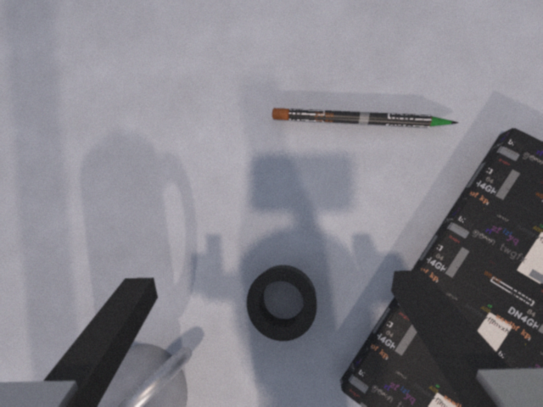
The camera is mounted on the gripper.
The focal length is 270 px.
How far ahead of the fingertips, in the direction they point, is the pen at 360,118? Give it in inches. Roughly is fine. 5 in
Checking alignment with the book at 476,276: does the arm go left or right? right
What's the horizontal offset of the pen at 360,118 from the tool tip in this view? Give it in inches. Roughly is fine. 3 in to the right
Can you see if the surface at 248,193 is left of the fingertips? yes
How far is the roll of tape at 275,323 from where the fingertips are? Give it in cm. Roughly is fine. 11 cm
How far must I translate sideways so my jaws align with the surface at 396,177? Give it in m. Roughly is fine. 0.10 m to the right
